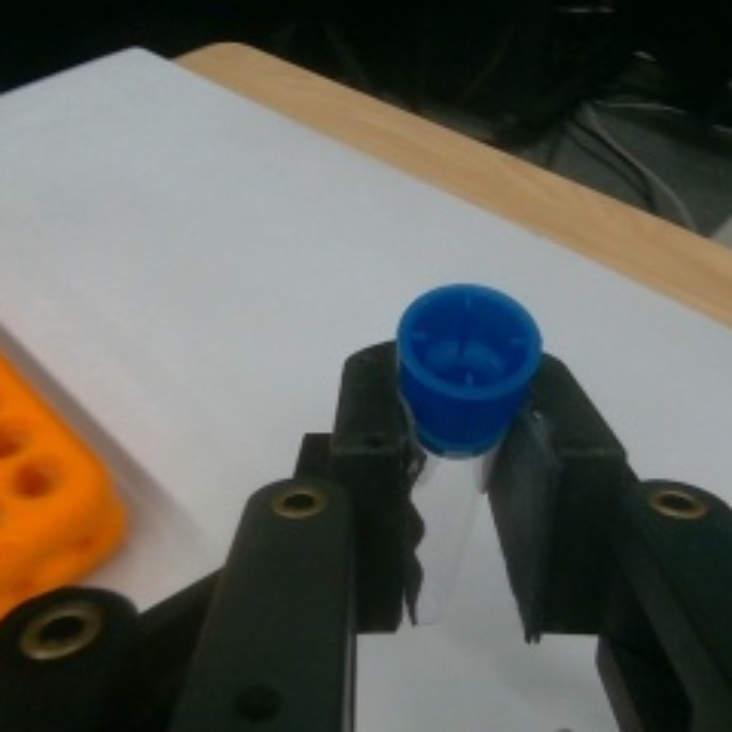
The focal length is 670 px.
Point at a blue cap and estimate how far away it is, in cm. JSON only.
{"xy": [498, 349], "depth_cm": 8.4}
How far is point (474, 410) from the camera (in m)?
0.081
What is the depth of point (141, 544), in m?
0.253
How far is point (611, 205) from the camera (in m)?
0.448
